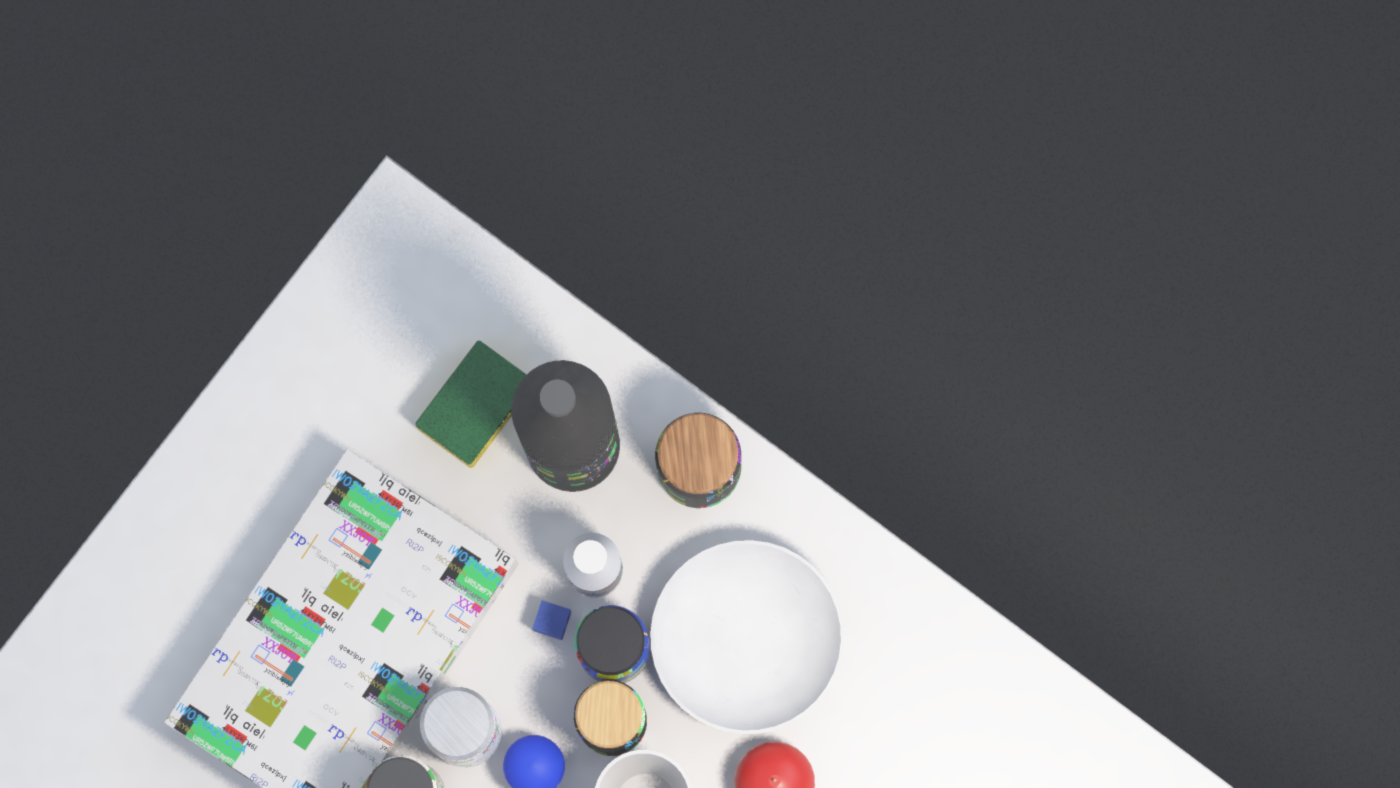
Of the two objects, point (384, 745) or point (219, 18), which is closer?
point (384, 745)

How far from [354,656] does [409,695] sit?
6.2cm

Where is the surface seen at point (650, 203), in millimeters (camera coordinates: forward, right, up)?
(4441, -56, 217)

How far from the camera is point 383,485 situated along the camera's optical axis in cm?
357.8

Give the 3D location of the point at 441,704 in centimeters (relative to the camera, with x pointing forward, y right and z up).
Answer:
(347.9, -23.0, -27.7)

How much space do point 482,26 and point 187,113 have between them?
1.153 feet

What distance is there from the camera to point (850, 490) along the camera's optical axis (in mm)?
4391

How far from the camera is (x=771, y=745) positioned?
3541mm

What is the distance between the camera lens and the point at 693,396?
3.64 meters

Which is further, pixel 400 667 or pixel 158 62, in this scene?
pixel 158 62

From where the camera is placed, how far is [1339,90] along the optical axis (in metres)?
4.45

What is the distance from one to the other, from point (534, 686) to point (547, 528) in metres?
0.15

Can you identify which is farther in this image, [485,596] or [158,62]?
[158,62]

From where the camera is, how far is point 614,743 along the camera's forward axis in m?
3.49

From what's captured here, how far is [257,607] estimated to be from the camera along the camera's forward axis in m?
3.56

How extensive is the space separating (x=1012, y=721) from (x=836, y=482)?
83.6 centimetres

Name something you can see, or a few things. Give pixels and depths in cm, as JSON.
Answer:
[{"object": "ball", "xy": [534, 763], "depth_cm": 353.5}, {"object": "cube", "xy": [552, 620], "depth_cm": 358.3}]

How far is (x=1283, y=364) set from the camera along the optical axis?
4.41 meters
